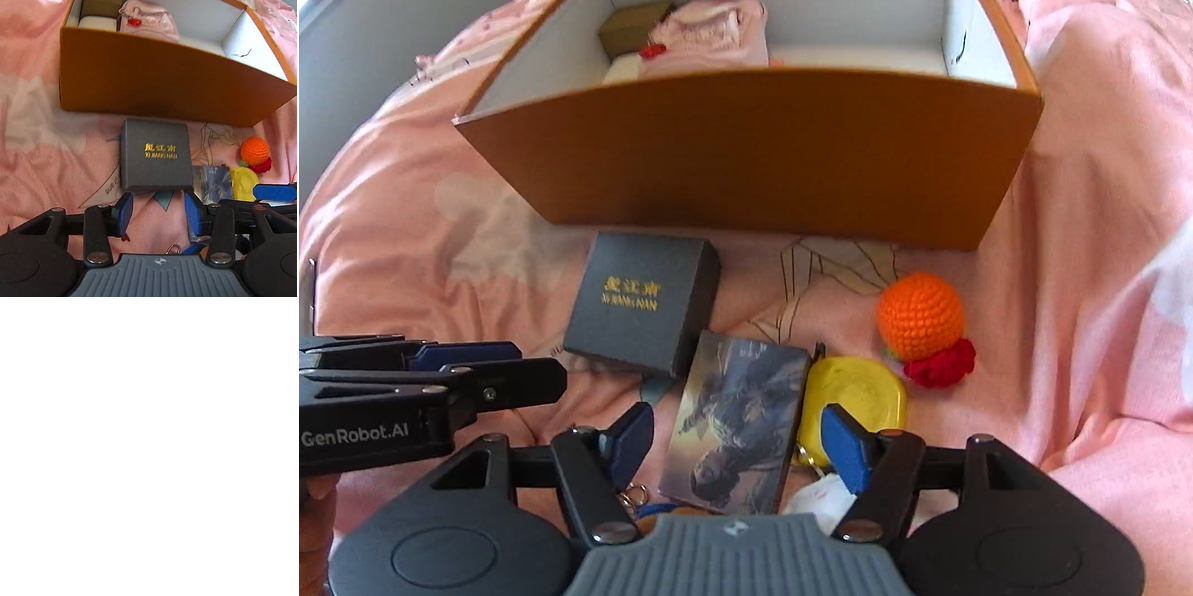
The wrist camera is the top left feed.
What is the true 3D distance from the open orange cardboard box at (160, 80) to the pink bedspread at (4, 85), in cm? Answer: 17.1cm
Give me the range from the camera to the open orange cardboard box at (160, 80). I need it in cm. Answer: 19.8cm
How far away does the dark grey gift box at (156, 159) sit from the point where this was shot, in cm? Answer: 21.4cm
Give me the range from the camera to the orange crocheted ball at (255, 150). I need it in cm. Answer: 26.0cm
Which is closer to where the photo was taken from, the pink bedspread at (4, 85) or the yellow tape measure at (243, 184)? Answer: The pink bedspread
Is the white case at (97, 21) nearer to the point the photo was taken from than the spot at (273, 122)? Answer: Yes
